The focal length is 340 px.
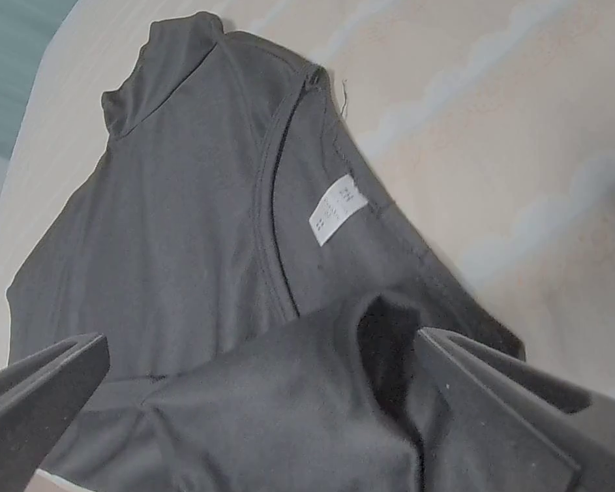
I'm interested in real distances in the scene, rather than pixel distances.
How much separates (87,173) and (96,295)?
7.23 inches

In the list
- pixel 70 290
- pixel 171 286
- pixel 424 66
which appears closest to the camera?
pixel 424 66

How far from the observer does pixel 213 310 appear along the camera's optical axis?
197 millimetres

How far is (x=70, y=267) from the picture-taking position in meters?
0.32

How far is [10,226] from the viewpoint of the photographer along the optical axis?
1.878ft

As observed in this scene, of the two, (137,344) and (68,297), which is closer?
(137,344)

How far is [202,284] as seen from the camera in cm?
20.6

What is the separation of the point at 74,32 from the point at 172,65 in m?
0.77

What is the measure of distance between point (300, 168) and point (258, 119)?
52mm

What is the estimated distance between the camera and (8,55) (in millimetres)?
1232

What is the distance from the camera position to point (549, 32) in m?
0.12

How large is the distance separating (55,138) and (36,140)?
0.629 feet

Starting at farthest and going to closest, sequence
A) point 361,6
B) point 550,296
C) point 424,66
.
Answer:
point 361,6, point 424,66, point 550,296

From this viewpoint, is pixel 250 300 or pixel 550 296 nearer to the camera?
pixel 550 296

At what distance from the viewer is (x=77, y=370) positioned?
0.252 ft

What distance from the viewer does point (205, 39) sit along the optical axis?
25.4 centimetres

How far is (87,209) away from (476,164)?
0.36 m

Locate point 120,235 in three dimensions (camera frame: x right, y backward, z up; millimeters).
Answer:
(-164, -272, 4)

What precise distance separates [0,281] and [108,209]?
525mm

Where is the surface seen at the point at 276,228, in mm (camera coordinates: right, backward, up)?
(-17, -185, 9)

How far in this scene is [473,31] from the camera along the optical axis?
5.61 inches

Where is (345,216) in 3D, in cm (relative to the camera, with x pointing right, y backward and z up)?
(1.8, -16.1, 1.3)

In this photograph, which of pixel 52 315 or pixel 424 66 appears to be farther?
pixel 52 315
